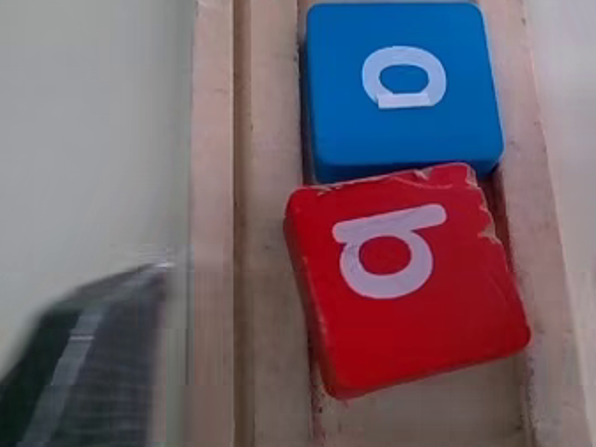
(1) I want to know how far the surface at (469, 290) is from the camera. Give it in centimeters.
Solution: 10.2
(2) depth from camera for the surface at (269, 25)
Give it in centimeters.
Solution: 13.2
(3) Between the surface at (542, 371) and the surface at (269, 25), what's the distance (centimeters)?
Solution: 7.9
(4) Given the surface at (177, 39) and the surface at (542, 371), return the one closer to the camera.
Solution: surface at (542, 371)
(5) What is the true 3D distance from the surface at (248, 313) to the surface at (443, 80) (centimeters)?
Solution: 5.2
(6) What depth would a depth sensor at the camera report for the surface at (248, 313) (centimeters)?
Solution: 11.2
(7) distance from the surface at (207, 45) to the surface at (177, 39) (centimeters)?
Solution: 1.5
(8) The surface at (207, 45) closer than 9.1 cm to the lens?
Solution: no
